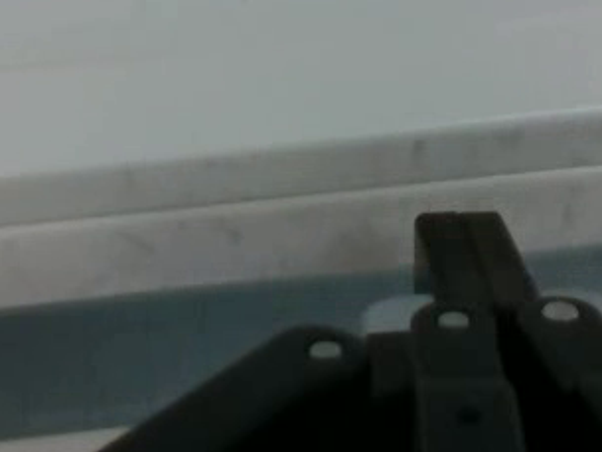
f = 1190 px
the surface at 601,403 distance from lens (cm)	12.1
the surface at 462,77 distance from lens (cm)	19.2
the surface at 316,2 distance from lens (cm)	20.4
